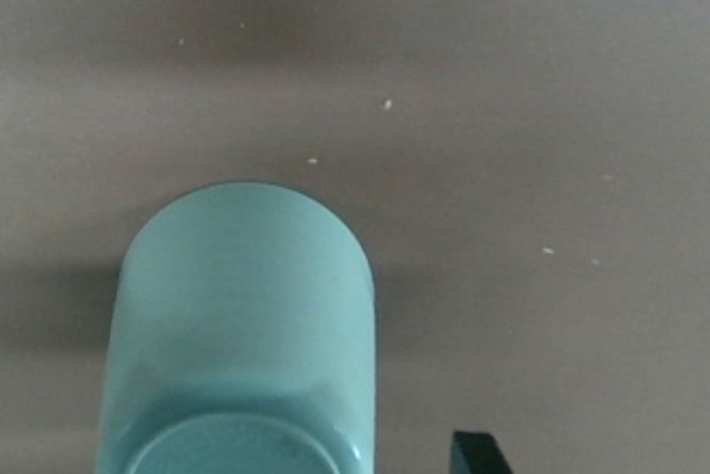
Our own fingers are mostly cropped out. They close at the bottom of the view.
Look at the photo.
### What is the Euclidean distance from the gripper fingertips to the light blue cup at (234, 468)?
0.9 centimetres.

